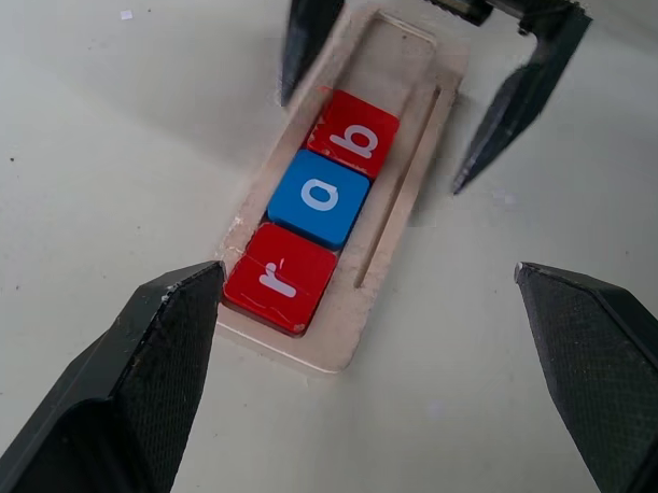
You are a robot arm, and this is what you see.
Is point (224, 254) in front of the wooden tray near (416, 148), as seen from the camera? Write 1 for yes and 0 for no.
1
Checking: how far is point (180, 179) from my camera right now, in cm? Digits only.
16.5
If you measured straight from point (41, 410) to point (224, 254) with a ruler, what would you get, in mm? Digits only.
99
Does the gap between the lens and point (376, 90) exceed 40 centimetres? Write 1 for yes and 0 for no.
0
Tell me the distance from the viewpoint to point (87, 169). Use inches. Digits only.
6.2
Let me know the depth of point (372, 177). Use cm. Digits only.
16.9
